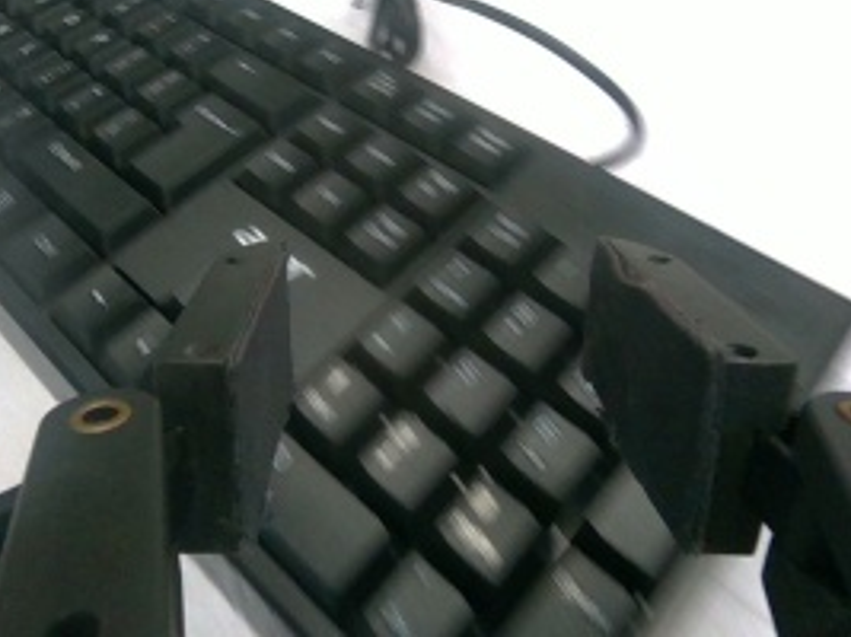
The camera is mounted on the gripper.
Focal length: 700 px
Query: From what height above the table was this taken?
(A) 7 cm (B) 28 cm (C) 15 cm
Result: C
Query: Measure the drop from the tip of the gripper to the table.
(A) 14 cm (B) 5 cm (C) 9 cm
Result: B
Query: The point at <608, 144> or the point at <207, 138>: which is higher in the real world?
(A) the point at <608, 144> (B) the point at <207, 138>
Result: B
